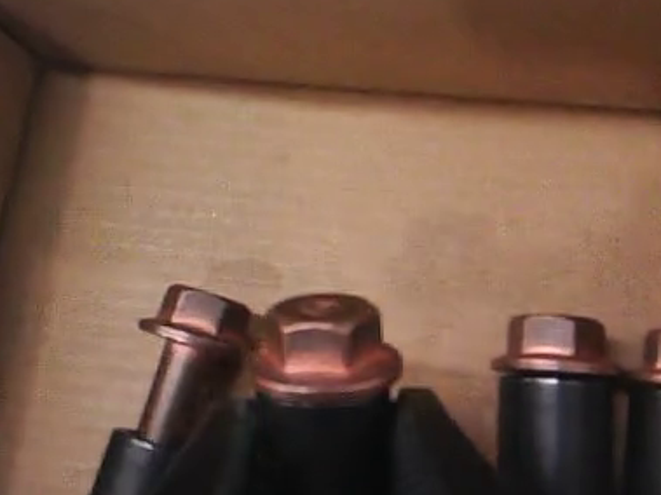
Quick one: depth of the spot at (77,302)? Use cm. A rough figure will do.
17cm.
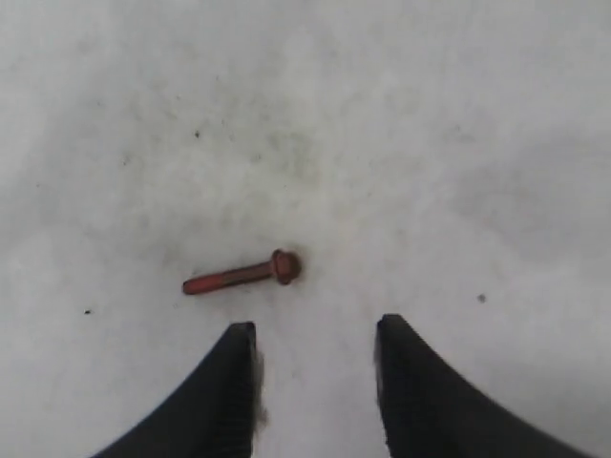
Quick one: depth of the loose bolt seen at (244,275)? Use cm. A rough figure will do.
26cm.
